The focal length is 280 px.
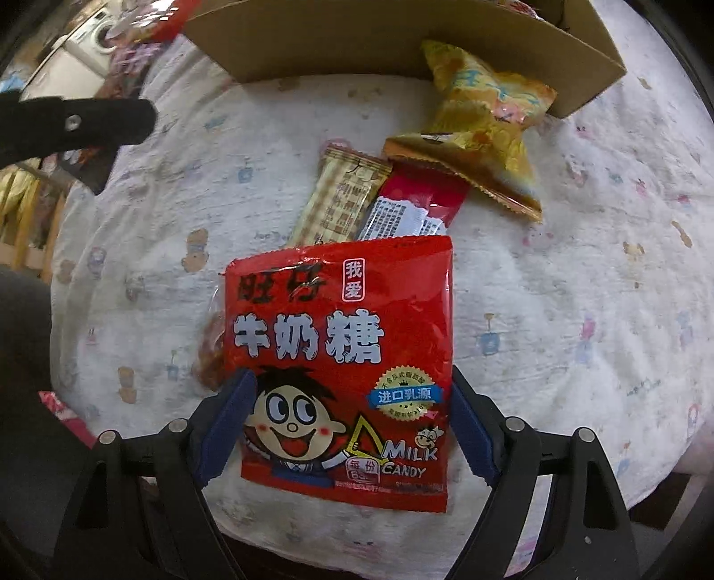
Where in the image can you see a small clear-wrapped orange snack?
(212,353)

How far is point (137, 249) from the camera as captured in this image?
8.68 inches

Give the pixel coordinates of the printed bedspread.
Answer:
(558, 290)

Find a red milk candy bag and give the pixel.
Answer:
(344, 357)

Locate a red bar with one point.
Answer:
[415,205]

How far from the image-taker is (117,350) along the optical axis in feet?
0.697

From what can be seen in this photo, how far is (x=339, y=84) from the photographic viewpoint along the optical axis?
0.196m

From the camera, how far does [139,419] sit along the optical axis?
0.200m

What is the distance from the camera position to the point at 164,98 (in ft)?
0.795

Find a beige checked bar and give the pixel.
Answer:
[339, 196]

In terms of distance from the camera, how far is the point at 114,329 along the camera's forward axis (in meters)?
0.214

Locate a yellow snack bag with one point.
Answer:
[487,130]
